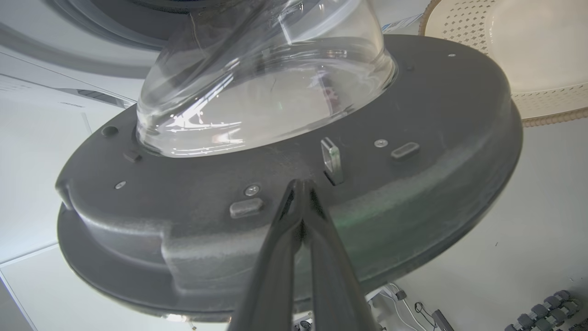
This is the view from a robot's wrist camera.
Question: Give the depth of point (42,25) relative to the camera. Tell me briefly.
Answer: In this image, the depth of point (42,25) is roughly 9.2 in.

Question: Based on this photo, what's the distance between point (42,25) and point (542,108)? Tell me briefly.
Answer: The straight-line distance between point (42,25) and point (542,108) is 27.1 in.

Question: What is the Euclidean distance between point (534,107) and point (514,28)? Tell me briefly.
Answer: The estimated distance from point (514,28) to point (534,107) is 5.1 in.

